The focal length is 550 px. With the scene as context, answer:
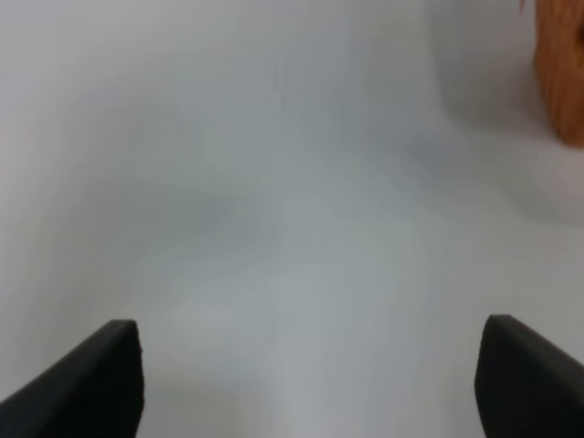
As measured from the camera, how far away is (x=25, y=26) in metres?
0.51

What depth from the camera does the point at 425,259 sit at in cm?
40.9

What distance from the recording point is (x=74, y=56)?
0.50 meters

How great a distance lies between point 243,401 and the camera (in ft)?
1.17

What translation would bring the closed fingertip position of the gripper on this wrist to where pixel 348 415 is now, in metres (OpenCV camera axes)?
(0.029, 0.092, 0.229)

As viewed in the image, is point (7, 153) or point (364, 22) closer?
point (7, 153)

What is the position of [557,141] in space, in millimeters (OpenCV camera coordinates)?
(218, -67, 467)

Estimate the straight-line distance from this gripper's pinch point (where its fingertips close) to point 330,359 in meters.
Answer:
0.26

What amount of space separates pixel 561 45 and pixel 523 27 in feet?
0.49

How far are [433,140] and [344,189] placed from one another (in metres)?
0.09

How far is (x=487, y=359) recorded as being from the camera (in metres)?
0.12

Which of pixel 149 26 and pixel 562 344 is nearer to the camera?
pixel 562 344

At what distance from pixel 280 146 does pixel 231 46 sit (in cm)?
12.1

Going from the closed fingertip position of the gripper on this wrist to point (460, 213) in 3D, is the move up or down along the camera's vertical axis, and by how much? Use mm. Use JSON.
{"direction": "up", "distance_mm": 37}

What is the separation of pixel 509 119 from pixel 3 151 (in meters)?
0.42

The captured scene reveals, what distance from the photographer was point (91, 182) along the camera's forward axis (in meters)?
0.43

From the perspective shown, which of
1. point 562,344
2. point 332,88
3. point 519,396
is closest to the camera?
point 519,396

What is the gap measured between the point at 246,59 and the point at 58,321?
0.894ft

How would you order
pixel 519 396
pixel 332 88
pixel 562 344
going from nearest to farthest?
pixel 519 396
pixel 562 344
pixel 332 88

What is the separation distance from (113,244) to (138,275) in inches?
1.28

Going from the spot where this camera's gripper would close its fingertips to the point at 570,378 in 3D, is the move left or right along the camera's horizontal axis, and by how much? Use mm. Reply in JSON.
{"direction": "right", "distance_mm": 42}

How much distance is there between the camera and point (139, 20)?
519 millimetres

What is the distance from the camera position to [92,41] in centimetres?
50.5

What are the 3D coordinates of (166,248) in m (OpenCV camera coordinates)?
(-0.096, 0.019, 0.407)

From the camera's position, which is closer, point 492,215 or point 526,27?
point 492,215

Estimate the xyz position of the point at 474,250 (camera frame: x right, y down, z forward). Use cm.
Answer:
(13.2, 2.1, 41.5)

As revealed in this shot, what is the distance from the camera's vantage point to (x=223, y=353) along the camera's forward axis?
0.37 meters
